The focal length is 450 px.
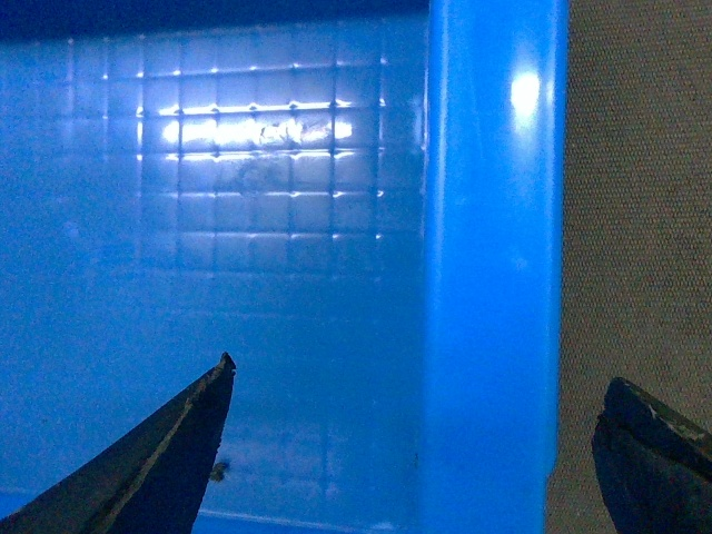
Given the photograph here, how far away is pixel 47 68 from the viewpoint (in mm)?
244

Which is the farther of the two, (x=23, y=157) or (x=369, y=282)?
(x=23, y=157)

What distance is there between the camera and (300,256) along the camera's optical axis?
21.6 centimetres

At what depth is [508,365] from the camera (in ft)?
0.240

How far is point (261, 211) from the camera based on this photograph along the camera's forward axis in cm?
21.9

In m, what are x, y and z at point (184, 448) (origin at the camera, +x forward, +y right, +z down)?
(0.079, -0.032, 0.031)

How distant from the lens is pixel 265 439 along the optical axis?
221mm

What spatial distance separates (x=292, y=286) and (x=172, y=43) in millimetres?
143

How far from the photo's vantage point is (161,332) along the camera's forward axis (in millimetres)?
228

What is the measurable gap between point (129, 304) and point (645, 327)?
0.253 metres

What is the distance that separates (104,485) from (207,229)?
0.174 m

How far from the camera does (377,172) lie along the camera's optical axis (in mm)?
208

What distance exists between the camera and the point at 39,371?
0.789 feet

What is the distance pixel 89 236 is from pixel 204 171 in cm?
7.3

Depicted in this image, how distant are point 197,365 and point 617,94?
0.242 metres

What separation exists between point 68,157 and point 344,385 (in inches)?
7.37

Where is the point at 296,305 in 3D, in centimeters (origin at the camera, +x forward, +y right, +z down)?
(21.6, -3.3, 1.4)

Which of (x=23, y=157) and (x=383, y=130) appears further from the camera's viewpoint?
(x=23, y=157)

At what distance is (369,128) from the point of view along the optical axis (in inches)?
8.20

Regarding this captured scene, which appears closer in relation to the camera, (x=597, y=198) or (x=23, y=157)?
(x=597, y=198)

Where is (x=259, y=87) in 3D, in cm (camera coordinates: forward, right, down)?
(21.8, -5.1, -9.3)
